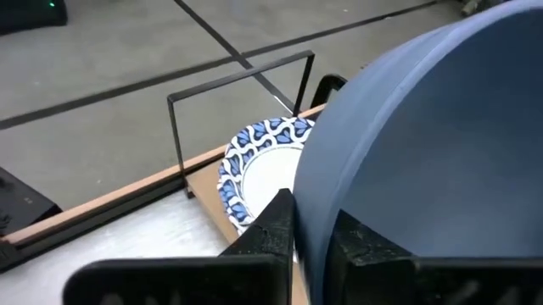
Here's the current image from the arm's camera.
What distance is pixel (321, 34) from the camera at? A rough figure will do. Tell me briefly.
It's about 2.5m away.
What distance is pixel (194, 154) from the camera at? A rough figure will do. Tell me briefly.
It's about 1.5m away.
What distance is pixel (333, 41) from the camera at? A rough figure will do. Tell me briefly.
It's about 2.5m away.
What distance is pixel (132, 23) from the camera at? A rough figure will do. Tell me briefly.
It's about 2.2m away.
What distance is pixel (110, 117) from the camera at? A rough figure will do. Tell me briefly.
It's about 1.6m away.
